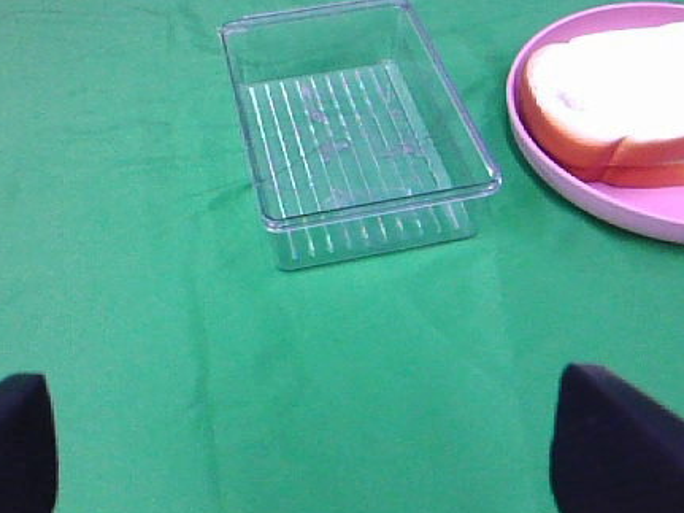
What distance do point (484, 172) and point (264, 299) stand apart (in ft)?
0.469

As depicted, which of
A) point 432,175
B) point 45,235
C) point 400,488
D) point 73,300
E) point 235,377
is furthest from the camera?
point 432,175

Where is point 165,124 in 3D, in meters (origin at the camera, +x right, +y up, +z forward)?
(-0.121, 0.090, 0.528)

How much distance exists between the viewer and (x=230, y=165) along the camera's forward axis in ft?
1.650

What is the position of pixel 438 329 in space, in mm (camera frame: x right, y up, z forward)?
(52, -39, 426)

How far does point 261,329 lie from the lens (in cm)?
42.5

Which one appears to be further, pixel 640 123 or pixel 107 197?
pixel 107 197

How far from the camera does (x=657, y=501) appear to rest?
0.312ft

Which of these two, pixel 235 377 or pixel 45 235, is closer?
pixel 235 377

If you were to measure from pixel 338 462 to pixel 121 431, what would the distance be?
0.108 m

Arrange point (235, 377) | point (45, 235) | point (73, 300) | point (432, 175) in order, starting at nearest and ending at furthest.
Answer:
point (235, 377) < point (73, 300) < point (45, 235) < point (432, 175)

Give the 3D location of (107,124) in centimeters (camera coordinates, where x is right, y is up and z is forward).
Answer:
(-16.2, 9.1, 52.8)

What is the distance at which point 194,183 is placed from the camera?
493 millimetres

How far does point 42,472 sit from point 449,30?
1.763 ft

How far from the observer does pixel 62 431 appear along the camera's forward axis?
38.8cm

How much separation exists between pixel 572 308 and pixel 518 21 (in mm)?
266

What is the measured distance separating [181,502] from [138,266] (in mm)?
145

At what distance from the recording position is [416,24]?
1.691 ft

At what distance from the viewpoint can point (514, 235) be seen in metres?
0.468

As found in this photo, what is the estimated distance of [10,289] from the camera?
0.441m

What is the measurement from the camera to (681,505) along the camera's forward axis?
0.090 m

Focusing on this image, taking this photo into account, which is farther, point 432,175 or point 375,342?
point 432,175

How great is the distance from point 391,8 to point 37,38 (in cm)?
27.4
